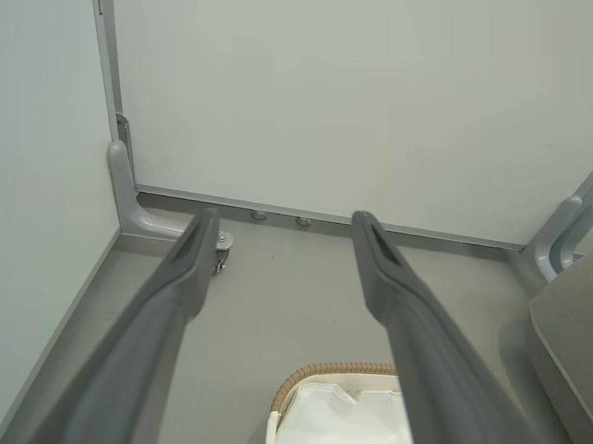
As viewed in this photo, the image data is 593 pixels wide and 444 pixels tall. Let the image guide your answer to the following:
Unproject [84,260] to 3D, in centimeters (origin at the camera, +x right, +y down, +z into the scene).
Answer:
(-31.6, 5.7, 47.4)

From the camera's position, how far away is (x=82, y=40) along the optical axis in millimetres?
362

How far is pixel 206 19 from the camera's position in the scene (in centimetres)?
48.6

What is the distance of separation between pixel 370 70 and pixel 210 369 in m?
0.556

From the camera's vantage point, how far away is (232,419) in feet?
1.585

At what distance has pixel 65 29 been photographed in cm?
32.7

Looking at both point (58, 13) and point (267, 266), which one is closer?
point (58, 13)

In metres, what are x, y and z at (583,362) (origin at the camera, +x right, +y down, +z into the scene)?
(0.420, 0.205, 0.500)

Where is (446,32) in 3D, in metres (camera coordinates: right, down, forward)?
(0.239, -0.300, 0.514)

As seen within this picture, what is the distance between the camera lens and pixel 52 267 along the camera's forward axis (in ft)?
1.303

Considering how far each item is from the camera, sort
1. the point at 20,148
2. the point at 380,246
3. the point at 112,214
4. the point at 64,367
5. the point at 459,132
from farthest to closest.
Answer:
the point at 459,132 → the point at 112,214 → the point at 64,367 → the point at 20,148 → the point at 380,246

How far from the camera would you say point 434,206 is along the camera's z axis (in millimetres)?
749

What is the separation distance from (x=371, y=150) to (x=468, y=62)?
8.47 inches

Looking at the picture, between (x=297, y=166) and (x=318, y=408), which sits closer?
(x=318, y=408)

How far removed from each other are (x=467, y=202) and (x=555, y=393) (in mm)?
375

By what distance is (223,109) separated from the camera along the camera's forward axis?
23.05 inches

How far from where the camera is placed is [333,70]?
1.796 ft

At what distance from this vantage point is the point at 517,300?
2.617 feet

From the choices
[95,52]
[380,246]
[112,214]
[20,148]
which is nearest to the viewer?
[380,246]

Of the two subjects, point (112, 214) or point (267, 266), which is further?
point (267, 266)

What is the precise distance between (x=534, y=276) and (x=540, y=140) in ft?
1.320

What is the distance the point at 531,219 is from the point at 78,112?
2.997ft

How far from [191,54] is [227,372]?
0.522m
